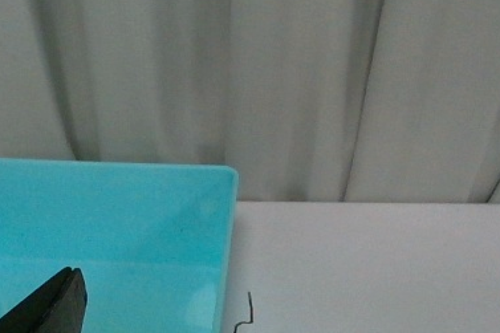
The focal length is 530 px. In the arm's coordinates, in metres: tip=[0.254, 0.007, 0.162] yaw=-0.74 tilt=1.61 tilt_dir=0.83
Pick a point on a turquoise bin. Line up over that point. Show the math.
Turquoise bin: pixel (16, 285)
Going straight down, the gripper lands: below the picture
Gap right in the picture ≈ -0.195 m
Gap up in the picture ≈ 0.268 m
Picture right, in the arm's axes = (cos(yaw), sin(yaw)) = (cos(-0.74), sin(-0.74)) = (0.738, -0.674)
Picture up, in the arm's axes = (-sin(yaw), cos(yaw)) = (0.674, 0.738)
Move = gap right · picture right + gap up · picture up = -0.195 · (0.738, -0.674) + 0.268 · (0.674, 0.738) = (0.037, 0.329) m
Target = tip + move = (0.254, 0.007) + (0.037, 0.329) = (0.291, 0.336) m
Distance to move = √(0.037² + 0.329²) = 0.331 m
Lined up before moving (within 0.02 m)? 0.331 ≥ 0.02, so no
